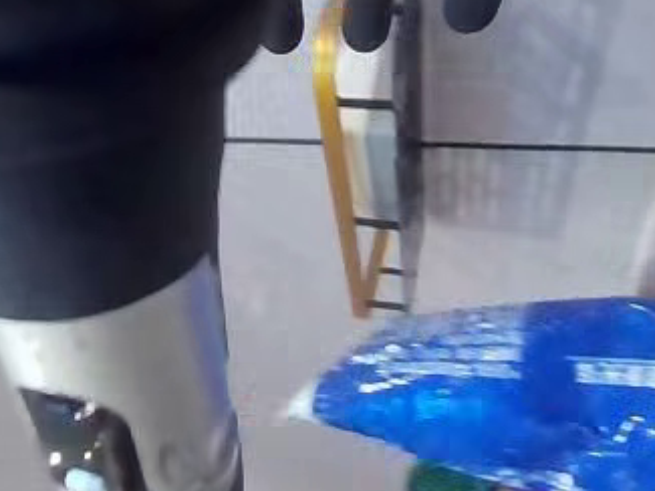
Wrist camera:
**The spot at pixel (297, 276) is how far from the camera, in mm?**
639 millimeters.

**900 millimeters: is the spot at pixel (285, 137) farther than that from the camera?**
No.

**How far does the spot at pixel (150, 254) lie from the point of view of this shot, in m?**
0.065 meters.

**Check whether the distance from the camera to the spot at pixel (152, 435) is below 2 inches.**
No.

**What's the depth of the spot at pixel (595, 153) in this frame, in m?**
0.457 meters.

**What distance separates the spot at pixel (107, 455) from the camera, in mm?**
76 millimeters.

